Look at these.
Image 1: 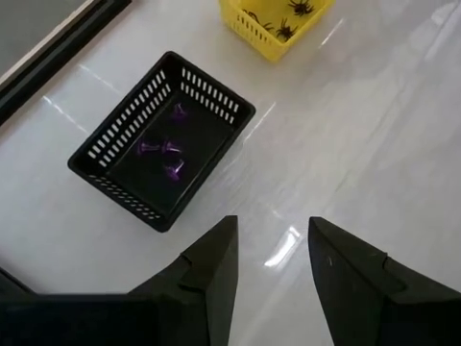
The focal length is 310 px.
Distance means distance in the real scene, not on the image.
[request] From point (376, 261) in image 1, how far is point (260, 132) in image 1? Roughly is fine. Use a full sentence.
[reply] The direct distance between point (376, 261) in image 1 and point (260, 132) in image 1 works out to 12 inches.
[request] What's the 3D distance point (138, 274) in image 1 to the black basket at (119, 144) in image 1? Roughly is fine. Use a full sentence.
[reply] The distance separating point (138, 274) in image 1 and the black basket at (119, 144) in image 1 is roughly 5 inches.
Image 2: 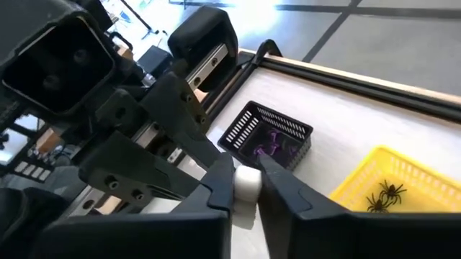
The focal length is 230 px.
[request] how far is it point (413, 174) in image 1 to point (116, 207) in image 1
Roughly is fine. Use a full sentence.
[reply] The distance from point (413, 174) in image 1 to point (116, 207) in image 1 is 14 inches.
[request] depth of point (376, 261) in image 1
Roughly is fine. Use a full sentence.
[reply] Along the camera's viewing axis, point (376, 261) in image 1 is 3 inches out.
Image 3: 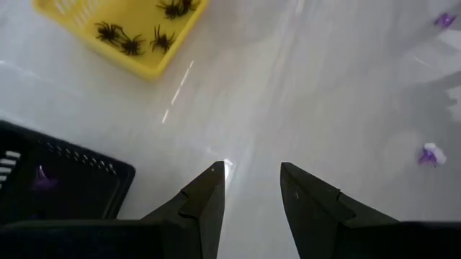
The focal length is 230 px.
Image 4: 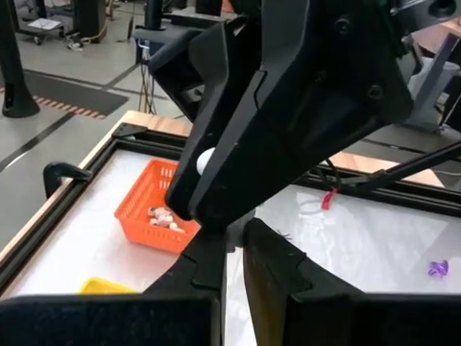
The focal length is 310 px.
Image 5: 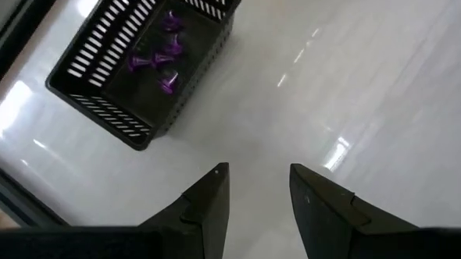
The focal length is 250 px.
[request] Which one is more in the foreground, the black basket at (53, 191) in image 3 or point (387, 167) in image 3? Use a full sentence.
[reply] In the depth comparison of the black basket at (53, 191) in image 3 and point (387, 167) in image 3, the closer one is the black basket at (53, 191) in image 3.
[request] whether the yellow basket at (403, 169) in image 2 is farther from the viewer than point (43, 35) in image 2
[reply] yes
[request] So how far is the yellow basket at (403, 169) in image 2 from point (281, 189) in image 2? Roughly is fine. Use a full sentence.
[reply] The Euclidean distance from the yellow basket at (403, 169) in image 2 to point (281, 189) in image 2 measures 12 inches.
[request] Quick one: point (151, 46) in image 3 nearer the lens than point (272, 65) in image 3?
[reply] yes
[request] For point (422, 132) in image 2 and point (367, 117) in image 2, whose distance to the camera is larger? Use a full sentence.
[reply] Of point (422, 132) in image 2 and point (367, 117) in image 2, the one sitting further away is point (367, 117) in image 2.
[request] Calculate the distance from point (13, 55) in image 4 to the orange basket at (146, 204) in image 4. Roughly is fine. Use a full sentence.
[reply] A straight line from point (13, 55) in image 4 to the orange basket at (146, 204) in image 4 would be 88 inches long.
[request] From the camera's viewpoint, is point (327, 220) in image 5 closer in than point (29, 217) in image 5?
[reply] yes
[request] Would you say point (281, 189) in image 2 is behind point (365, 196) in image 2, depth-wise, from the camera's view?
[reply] no
